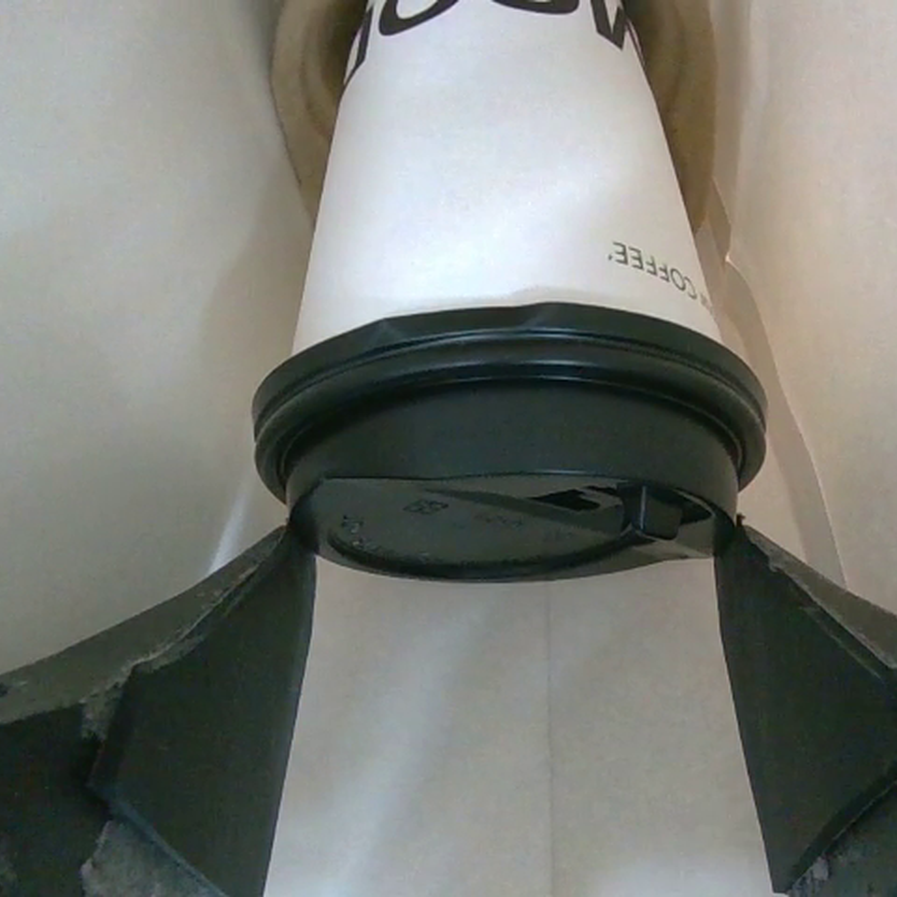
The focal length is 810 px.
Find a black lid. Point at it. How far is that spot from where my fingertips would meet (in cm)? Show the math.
Where the fingertips would meet: at (518, 542), depth ≈ 15.0 cm
Black lid: at (527, 440), depth ≈ 11.7 cm
Forward = object depth − fingertip depth = 11.7 − 15.0 = -3.3 cm
Right of the fingertips ≈ 0.2 cm
Down from the fingertips ≈ -1.8 cm
Total distance = √(forward² + right² + down²) = √((-3.3)² + 0.2² + (-1.8)²) = 3.8 cm
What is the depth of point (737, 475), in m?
0.139
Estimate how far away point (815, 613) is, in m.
0.100
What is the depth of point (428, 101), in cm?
15.4
